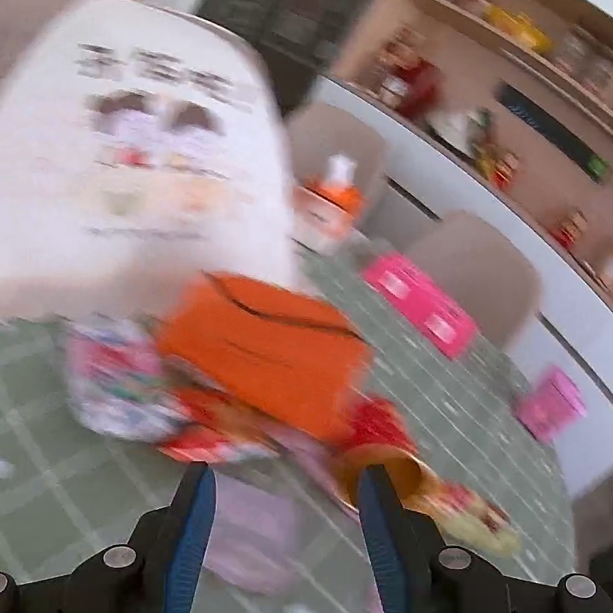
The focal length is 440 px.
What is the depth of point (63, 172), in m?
0.283
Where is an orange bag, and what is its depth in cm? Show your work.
Location: (288, 354)
Opposite edges: (181, 301), (352, 387)
Apparent size = sqrt((352 - 181)^2 + (387 - 301)^2) = 191 px
True size ≈ 14.1 cm
Depth = focal length * true size / apparent size = 440 * 14.1 / 191 = 32.5 cm
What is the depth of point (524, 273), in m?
1.013
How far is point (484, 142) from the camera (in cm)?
120.2
